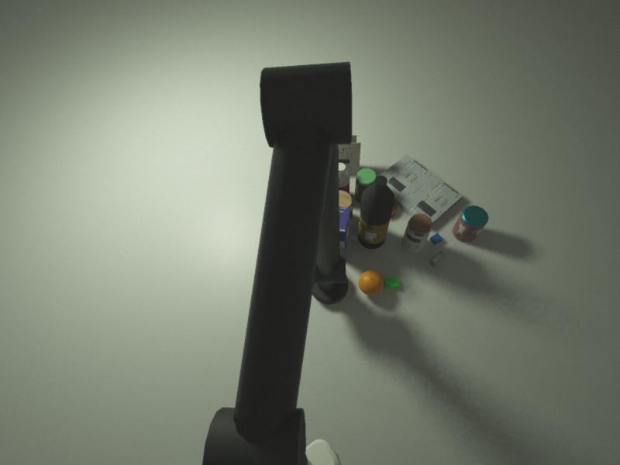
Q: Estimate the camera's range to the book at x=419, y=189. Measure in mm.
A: About 1158 millimetres.
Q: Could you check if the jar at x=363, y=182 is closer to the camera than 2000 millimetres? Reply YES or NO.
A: YES.
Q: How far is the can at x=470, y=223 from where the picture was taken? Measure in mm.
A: About 994 millimetres.
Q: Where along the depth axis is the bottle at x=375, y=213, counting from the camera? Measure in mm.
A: About 905 millimetres.
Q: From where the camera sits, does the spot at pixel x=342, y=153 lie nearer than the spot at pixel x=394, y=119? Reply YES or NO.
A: YES.
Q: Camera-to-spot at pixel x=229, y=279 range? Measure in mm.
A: About 1093 millimetres.
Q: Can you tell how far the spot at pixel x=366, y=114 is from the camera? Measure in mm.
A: About 1376 millimetres.
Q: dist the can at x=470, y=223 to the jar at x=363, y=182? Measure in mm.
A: About 333 millimetres.
